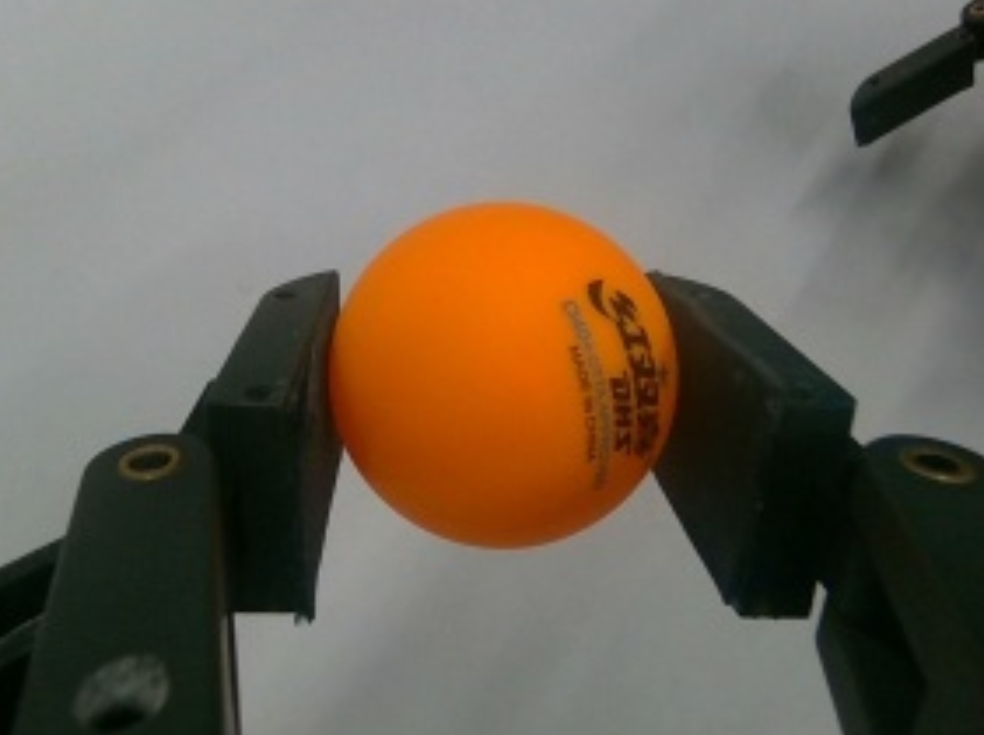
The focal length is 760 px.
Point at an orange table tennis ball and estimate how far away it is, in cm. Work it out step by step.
Position in the image: (502, 348)
Endpoints: (330, 374), (674, 374)
Span in the image = 674 - 330 = 344 px
Real span ≈ 4.0 cm
Distance from the camera = focal length * real span / span in the image = 760 * 4.0 / 344 = 8.8 cm
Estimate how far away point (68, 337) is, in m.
0.20
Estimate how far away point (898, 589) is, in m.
0.06
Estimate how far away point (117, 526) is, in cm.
6.3
